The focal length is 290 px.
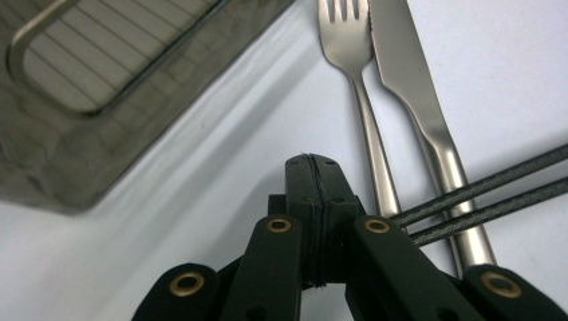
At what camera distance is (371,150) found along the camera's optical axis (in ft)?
0.376

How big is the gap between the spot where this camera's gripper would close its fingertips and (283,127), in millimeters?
27

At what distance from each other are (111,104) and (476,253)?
13.3 cm

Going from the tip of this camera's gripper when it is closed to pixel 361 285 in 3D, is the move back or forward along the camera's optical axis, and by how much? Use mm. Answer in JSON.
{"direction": "back", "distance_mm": 46}

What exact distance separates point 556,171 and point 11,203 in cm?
22.1

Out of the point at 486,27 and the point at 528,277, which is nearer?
the point at 528,277

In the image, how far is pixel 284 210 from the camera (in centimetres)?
8.5

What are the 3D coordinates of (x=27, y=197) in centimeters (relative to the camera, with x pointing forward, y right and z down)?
(9.0, -8.0, 1.1)

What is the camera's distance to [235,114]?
129 mm

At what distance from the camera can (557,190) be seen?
10.5cm

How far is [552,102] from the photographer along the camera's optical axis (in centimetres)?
11.9

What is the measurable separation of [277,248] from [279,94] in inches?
3.29

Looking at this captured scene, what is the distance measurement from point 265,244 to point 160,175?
7.6 cm

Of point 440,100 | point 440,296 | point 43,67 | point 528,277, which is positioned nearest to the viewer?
point 440,296

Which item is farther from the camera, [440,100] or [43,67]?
[440,100]

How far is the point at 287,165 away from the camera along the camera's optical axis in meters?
0.095

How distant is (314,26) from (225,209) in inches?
3.80

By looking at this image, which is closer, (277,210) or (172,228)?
(277,210)

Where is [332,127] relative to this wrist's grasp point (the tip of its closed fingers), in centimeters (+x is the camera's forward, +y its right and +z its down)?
(1.0, 1.1, -2.1)

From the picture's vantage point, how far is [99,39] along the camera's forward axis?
0.265 feet

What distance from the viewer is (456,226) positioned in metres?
0.103

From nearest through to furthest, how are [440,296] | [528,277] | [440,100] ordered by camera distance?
[440,296] → [528,277] → [440,100]

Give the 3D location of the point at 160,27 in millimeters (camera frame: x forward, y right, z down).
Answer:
(94, -40, -43)

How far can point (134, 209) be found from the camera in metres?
0.118

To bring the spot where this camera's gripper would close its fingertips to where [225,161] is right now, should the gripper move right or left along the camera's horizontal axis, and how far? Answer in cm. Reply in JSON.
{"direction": "left", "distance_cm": 3.4}

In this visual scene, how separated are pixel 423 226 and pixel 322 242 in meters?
0.051

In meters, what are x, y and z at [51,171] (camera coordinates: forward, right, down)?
(0.090, -0.073, 0.003)
